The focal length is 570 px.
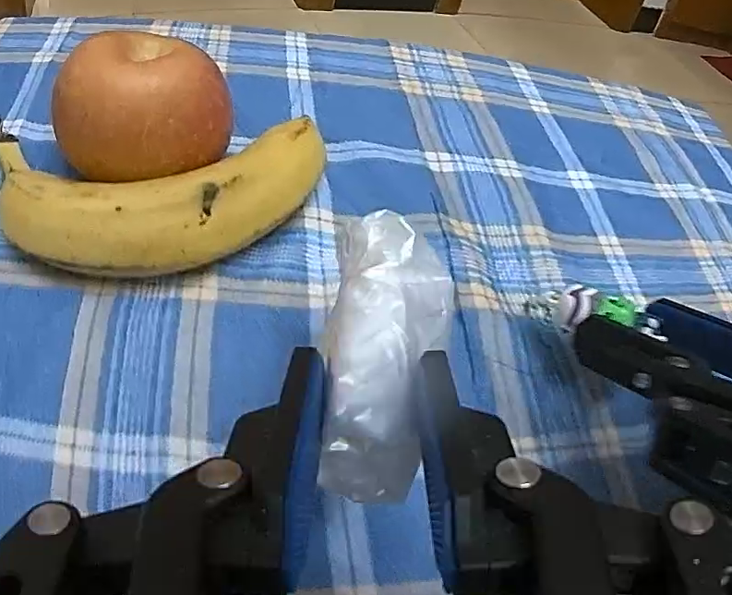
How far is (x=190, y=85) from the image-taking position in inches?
7.70

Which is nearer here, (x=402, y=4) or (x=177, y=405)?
(x=177, y=405)

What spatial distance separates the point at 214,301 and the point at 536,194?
172 millimetres

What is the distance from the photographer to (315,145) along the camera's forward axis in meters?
0.231

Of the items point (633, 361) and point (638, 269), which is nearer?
point (633, 361)

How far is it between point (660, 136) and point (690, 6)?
93.27 inches

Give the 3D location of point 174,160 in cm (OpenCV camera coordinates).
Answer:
(-7.1, -4.9, 19.7)

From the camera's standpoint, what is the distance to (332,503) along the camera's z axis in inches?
6.75

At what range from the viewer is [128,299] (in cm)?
19.7

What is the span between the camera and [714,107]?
5.866ft

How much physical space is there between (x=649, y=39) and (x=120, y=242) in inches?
98.67

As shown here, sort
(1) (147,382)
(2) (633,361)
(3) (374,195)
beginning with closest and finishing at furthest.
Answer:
(2) (633,361)
(1) (147,382)
(3) (374,195)

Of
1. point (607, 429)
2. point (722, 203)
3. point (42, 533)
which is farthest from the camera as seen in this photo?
point (722, 203)

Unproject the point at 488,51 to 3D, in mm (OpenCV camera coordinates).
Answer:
(372, -734, 1564)

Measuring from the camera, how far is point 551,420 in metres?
0.205

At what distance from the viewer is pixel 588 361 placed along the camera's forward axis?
18.3 cm

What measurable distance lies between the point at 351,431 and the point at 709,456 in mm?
81

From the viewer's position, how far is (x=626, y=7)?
193.2cm

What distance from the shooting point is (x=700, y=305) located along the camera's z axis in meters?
0.260

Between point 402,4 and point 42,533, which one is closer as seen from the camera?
point 42,533

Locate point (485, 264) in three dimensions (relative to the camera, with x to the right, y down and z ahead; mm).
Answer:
(52, -14, 244)

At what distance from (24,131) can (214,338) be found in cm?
15.1

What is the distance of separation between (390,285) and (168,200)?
0.104 metres
